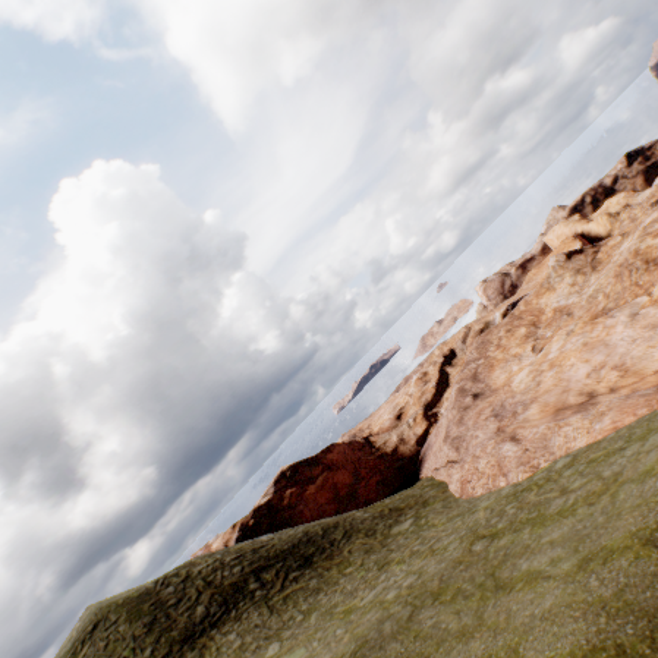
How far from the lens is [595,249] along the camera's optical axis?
44.0 m

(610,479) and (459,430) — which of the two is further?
(459,430)

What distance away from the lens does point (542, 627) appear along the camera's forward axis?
326 inches

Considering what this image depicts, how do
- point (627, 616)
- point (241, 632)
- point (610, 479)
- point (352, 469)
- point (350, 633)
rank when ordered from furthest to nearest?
point (352, 469), point (241, 632), point (350, 633), point (610, 479), point (627, 616)

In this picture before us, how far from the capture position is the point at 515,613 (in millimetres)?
9736

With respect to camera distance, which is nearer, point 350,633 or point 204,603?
point 350,633

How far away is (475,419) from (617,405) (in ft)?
46.1

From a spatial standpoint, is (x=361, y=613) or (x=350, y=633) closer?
(x=350, y=633)

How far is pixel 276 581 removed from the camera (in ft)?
76.8

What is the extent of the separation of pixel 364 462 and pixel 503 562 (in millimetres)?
33056

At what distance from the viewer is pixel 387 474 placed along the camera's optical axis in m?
44.5

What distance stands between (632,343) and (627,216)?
36469 mm

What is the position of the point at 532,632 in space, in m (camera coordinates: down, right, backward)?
(5.83, 3.92, -8.47)

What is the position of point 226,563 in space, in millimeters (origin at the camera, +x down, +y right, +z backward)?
(13368, -5696, -26544)

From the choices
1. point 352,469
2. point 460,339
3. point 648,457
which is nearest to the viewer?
point 648,457

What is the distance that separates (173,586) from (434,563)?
16931mm

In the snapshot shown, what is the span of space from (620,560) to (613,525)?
1.89m

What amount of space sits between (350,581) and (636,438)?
13.6 meters

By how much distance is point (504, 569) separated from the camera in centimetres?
1237

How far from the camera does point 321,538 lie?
2671cm

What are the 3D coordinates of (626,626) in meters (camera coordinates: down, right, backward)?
(4.76, 4.76, -6.94)

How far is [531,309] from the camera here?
45426 millimetres

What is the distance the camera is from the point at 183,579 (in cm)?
2666
